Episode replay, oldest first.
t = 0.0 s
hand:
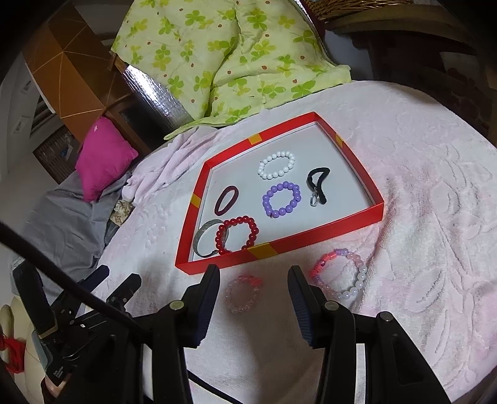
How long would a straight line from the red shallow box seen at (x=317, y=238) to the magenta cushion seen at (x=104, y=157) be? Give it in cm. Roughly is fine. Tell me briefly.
Around 96 cm.
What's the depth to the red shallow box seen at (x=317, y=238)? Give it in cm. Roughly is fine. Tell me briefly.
Roughly 19 cm from the viewpoint.
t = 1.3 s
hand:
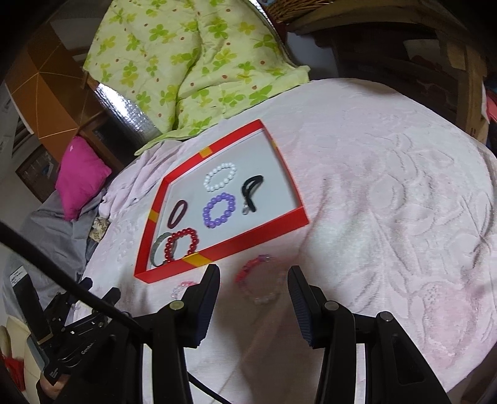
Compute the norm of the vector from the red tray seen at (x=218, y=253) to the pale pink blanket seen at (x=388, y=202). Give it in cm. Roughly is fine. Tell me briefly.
Best guess: 20 cm.
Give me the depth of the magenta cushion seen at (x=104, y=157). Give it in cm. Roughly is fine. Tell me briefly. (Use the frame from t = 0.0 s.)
Looks like 68 cm.
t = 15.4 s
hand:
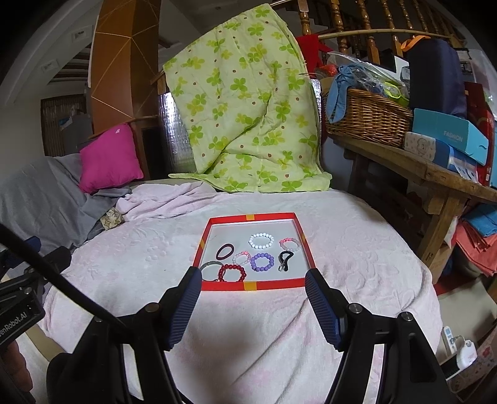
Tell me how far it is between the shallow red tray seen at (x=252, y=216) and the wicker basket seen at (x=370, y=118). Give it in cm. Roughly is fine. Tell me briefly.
Roughly 62 cm in a straight line.
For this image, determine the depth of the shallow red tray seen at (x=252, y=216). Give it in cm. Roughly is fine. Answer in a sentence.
It's roughly 59 cm from the lens.
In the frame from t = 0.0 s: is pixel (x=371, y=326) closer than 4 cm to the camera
No
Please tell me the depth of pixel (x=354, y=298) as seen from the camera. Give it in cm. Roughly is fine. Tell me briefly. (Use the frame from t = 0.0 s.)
Roughly 14 cm from the viewpoint.
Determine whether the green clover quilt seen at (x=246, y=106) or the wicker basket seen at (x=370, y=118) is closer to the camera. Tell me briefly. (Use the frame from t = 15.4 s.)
Should be the wicker basket.
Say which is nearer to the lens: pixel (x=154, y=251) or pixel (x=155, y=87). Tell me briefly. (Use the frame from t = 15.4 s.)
Going with pixel (x=154, y=251).
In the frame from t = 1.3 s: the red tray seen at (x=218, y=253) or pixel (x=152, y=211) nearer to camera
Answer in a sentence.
The red tray seen at (x=218, y=253) is the nearer one.
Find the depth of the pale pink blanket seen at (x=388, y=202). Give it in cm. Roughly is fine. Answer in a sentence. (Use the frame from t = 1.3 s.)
Its depth is about 17 cm.
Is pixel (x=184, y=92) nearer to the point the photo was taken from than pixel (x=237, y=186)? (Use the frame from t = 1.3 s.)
No
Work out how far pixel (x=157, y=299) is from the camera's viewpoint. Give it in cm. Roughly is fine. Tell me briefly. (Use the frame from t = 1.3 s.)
Approximately 24 cm.
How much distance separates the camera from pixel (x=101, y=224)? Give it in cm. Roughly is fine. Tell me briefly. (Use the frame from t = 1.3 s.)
Roughly 63 cm.
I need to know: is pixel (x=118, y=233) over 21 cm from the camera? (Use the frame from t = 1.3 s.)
Yes
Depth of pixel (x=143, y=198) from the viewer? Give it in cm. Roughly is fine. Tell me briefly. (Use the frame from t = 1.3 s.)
Approximately 55 cm.
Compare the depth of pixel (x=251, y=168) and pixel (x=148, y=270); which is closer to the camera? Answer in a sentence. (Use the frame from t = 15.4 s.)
It looks like pixel (x=148, y=270) is nearer.
